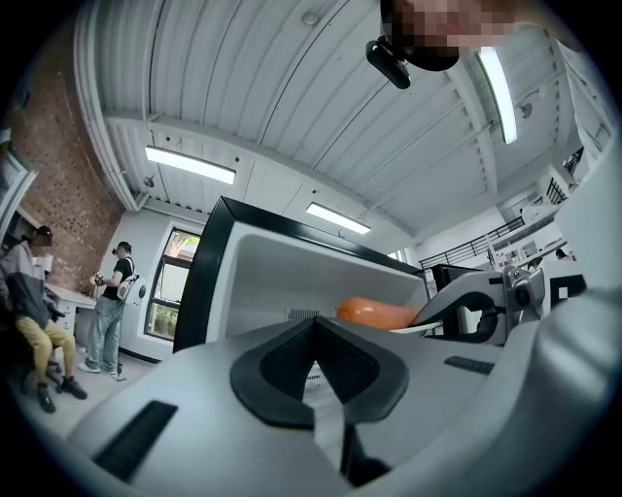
Between the sausage at 377,313 and pixel 413,167, the greater distance from the camera belongs to pixel 413,167.
Between pixel 371,218 and pixel 214,170, the one lying at greater depth is pixel 371,218.
From the viewpoint of this photo, pixel 218,176 is 1.41 m away.
The depth of pixel 401,239 is 3.20 m.
